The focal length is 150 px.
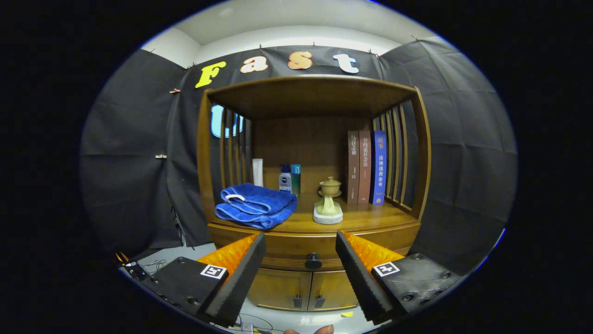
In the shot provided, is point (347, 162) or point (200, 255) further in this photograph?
point (200, 255)

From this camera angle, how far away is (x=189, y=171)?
96.8 centimetres

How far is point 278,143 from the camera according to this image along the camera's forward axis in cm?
62.9

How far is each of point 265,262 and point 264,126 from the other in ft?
1.930

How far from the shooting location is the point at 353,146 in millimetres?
450

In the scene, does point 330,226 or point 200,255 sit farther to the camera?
point 200,255

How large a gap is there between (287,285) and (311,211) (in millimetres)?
280

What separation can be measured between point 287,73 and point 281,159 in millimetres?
832

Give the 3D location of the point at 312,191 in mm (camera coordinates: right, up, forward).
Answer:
(53, -91, 638)

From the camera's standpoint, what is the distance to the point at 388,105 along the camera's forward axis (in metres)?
0.385

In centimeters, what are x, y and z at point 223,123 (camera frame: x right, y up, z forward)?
(-23.1, 17.4, 39.8)

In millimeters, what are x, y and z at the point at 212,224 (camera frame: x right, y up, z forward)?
(-218, -148, 315)

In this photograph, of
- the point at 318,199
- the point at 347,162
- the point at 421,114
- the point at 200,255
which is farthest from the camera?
the point at 200,255

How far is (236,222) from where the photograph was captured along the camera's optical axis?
0.326 meters

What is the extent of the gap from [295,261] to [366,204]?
0.986 ft

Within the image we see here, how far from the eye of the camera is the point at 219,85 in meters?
0.902

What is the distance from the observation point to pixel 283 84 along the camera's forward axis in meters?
0.291

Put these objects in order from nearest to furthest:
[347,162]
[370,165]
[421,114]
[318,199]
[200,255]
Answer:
[421,114] < [370,165] < [347,162] < [318,199] < [200,255]

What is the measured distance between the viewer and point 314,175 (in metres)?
0.630

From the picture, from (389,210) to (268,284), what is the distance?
438 mm

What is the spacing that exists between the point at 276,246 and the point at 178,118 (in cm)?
136.2

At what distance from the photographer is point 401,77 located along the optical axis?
28.27 inches
